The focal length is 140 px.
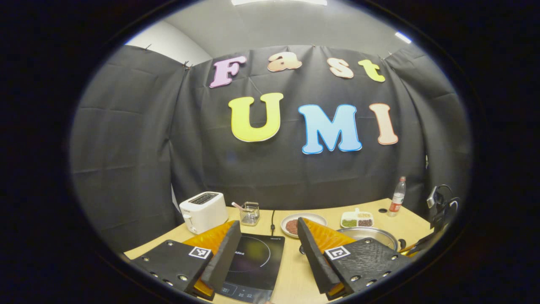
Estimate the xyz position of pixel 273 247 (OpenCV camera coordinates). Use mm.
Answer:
(16, 353, 355)

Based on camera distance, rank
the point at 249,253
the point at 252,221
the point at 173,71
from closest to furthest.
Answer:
the point at 249,253 → the point at 252,221 → the point at 173,71

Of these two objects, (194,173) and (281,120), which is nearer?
(281,120)

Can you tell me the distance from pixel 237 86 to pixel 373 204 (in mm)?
1268

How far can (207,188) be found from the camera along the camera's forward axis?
0.846 metres

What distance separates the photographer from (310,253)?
0.260 feet

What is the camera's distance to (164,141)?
779 millimetres

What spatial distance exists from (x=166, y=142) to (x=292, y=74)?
1.061 m

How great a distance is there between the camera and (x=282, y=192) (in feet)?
2.582

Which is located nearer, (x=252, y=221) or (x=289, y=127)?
(x=252, y=221)

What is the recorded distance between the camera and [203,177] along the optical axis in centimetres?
84.4

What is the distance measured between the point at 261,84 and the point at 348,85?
604 millimetres

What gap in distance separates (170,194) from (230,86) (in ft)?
3.234

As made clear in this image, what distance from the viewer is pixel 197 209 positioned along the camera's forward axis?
0.435m

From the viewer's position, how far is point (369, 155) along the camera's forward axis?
68.7cm

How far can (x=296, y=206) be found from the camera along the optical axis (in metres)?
0.777

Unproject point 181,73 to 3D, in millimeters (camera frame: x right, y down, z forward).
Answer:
(-853, -902, 860)

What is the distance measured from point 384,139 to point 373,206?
50.0 centimetres

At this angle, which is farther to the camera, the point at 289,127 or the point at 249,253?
the point at 289,127

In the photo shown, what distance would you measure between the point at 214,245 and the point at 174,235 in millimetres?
589

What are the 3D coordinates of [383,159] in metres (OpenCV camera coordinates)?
(0.769, 0.033, 0.664)

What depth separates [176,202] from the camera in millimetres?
832

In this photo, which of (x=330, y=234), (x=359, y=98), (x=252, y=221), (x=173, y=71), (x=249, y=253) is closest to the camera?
(x=330, y=234)
